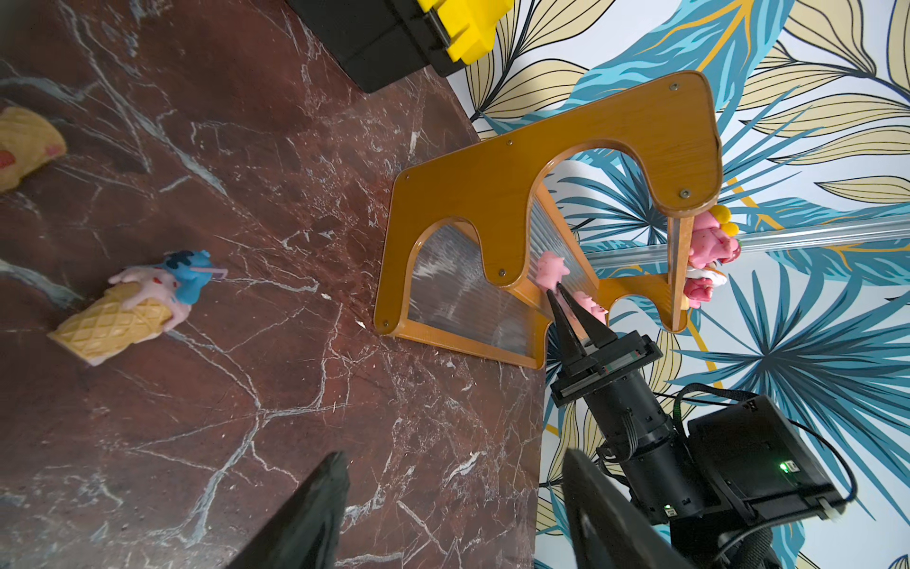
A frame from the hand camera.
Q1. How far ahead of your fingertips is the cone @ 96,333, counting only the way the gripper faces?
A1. 2.8 inches.

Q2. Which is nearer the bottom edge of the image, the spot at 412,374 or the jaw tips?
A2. The jaw tips.

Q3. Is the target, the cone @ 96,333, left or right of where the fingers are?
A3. Left.

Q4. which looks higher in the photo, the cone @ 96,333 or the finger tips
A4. The cone @ 96,333.

